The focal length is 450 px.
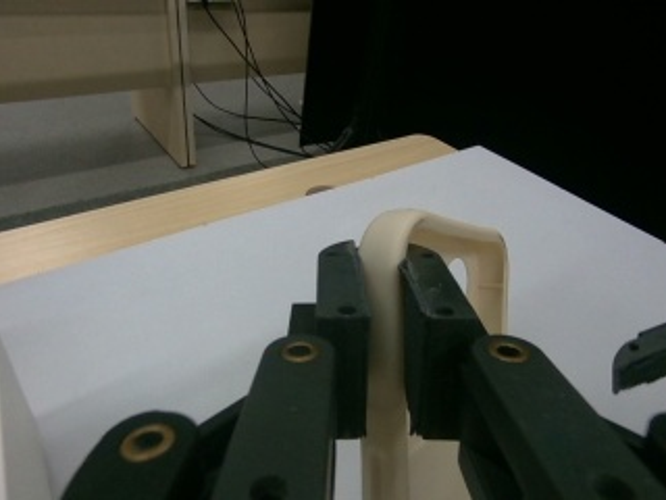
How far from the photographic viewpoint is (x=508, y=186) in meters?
0.520

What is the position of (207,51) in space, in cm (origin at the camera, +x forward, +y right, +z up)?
(153.2, -42.6, 67.4)

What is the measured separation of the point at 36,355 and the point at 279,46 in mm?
1590

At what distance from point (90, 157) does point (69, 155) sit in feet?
0.255

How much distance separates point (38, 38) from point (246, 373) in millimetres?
1428

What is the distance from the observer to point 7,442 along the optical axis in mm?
148

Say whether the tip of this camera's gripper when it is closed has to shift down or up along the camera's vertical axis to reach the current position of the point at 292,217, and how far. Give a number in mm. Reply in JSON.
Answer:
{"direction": "up", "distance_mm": 38}

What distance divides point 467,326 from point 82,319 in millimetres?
297

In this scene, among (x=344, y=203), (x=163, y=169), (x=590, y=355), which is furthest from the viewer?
(x=163, y=169)

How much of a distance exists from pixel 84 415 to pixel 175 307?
0.092 m

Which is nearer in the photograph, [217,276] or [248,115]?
[217,276]

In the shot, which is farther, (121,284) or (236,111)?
(236,111)

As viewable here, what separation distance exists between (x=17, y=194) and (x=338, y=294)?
1.808 meters

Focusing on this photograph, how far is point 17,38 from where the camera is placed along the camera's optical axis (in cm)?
125.2

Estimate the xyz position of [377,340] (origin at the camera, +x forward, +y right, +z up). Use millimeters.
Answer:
(96, 10, -19)

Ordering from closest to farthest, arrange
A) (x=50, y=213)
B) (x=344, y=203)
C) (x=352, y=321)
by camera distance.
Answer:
(x=352, y=321) < (x=344, y=203) < (x=50, y=213)

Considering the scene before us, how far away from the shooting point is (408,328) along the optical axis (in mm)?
90

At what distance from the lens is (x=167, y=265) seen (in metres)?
0.354

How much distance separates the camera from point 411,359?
88 mm

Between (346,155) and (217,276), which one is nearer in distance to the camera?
(217,276)

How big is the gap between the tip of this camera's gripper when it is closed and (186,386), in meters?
0.202

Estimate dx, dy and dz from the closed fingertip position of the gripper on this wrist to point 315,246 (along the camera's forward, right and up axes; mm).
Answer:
(282, -26, 10)

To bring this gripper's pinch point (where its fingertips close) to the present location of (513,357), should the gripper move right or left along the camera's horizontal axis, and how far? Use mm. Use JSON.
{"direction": "right", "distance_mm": 18}

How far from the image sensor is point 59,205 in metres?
1.507

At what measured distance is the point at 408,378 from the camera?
0.291 feet

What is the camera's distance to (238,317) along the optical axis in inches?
12.62

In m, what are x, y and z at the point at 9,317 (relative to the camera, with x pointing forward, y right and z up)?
(0.296, -0.211, -0.044)
